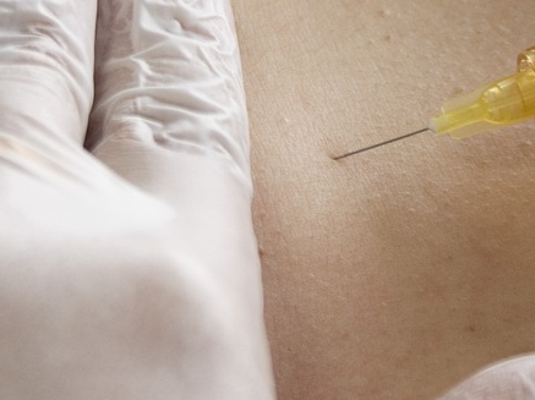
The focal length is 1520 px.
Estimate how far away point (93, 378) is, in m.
0.125
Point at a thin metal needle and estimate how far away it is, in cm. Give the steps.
Location: (382, 143)
Edges: (332, 159), (431, 127)
Span in pixels = sqrt((431 - 332)^2 + (159 - 127)^2) = 104 px
Actual span: about 1.2 cm
Depth = focal length * actual span / span in pixels = 1520 * 1.2 / 104 = 17.5 cm
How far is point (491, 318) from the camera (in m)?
0.158
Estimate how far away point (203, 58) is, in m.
0.160
